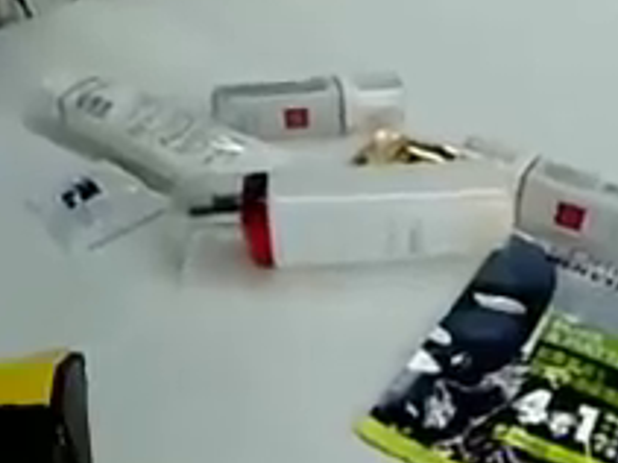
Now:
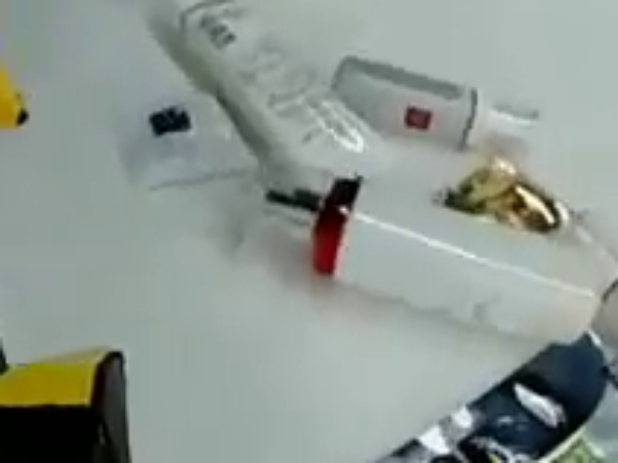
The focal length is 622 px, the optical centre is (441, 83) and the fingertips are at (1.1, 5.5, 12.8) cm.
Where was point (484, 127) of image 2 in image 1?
[358, 107]
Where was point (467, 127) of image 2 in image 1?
[342, 111]
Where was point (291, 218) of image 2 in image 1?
[217, 224]
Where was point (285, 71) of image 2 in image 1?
[165, 118]
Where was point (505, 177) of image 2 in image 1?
[391, 142]
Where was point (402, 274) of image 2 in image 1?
[334, 235]
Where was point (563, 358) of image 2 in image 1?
[505, 263]
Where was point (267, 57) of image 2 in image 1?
[146, 109]
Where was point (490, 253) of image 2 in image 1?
[400, 189]
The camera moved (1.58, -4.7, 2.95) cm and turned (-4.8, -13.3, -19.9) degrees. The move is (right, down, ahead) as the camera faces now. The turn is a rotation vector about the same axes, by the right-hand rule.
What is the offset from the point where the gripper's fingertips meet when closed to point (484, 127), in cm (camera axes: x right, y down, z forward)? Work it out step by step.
In image 1: (358, 107)
Lens distortion: small
With the camera's turn undone = (358, 107) rotated by (4.8, 13.3, 19.9) degrees = (506, 51)
Disparity in y = 51 - 127 = -76 px
Pixels from centre = 51 - 83 = -32 px
Depth = (focal length * move down - pixels from centre * move ahead) / disparity = (622 * (-4.7) - (-32) * 2.95) / (-76) = (-2923.4 - (-94.4)) / (-76) = -2829 / (-76) = 37.2 cm
Right of the camera = (x - centre x) * depth / focal length = (484 - 441) * 37.2 / 622 = 2.6 cm
Down from the camera = (y - centre y) * depth / focal length = (127 - 83) * 37.2 / 622 = 2.6 cm
Offset = (right, down, depth) - fingertips = (2.6, 2.6, 37.2) - (1.1, 5.5, 12.8) = (1.5, -2.9, 24.4) cm
Is that point where the fingertips would close? no
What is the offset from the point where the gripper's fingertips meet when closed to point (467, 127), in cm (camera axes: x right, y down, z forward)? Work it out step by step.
In image 1: (342, 111)
Lens distortion: small
With the camera's turn undone = (342, 111) rotated by (4.8, 13.3, 19.9) degrees = (490, 49)
Disparity in y = 49 - 127 = -78 px
Pixels from centre = 49 - 83 = -34 px
Depth = (focal length * move down - pixels from centre * move ahead) / disparity = (622 * (-4.7) - (-34) * 2.95) / (-78) = (-2923.4 - (-100.3)) / (-78) = -2823.1 / (-78) = 36.2 cm
Right of the camera = (x - centre x) * depth / focal length = (467 - 441) * 36.2 / 622 = 1.5 cm
Down from the camera = (y - centre y) * depth / focal length = (127 - 83) * 36.2 / 622 = 2.6 cm
Offset = (right, down, depth) - fingertips = (1.5, 2.6, 36.2) - (1.1, 5.5, 12.8) = (0.4, -2.9, 23.4) cm
Is that point where the fingertips would close? no
